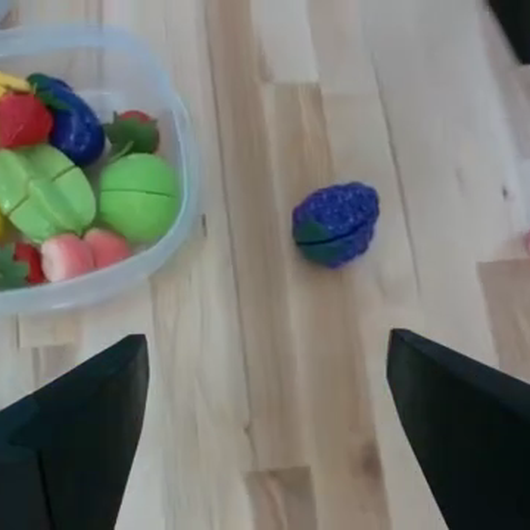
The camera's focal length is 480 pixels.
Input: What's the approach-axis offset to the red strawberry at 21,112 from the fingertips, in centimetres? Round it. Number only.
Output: 18
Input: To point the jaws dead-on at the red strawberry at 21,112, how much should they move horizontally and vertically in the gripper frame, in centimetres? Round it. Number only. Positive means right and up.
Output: [-12, 5]
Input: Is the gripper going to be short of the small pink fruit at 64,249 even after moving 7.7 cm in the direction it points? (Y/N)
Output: Y
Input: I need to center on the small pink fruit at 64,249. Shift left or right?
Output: left
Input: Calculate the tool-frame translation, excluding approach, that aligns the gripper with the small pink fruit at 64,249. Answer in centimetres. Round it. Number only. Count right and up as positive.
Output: [-10, -2]
